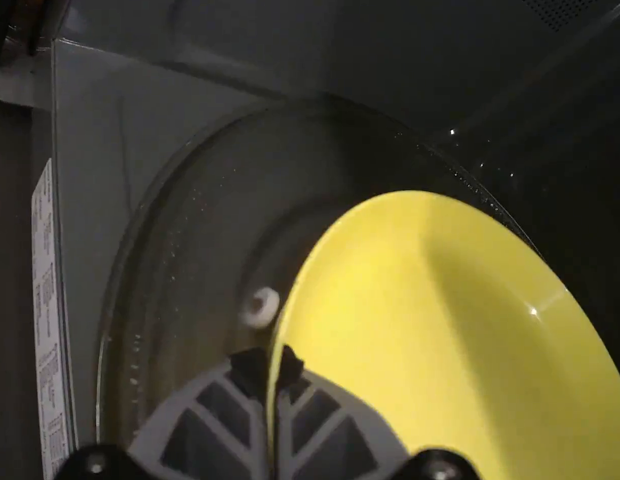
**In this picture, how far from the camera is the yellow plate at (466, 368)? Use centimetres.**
20.0 centimetres

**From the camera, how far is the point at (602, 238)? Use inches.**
13.4 inches

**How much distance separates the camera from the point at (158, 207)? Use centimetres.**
16.5 centimetres

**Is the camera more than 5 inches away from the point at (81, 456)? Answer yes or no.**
No

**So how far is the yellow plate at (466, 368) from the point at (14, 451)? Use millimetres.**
170 millimetres

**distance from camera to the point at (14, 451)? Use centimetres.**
15.0 centimetres

